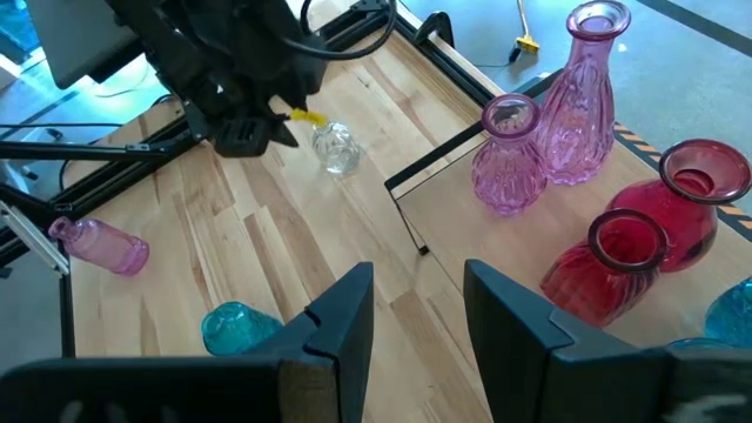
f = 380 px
In Hebrew reading order, which of the tall pink vase at (576,134) or the red vase at (706,176) would be read last?
Answer:
the tall pink vase
In image pixels, stepping by dx = x of the tall pink vase at (576,134) minus x of the red vase at (706,176) moves you which way, left or right?
Answer:
left
If the gripper moved sideways into the round ribbed pink vase at (508,172), which side of the gripper, right or left, would trail behind the contact, as the camera sees it?
Answer:
left
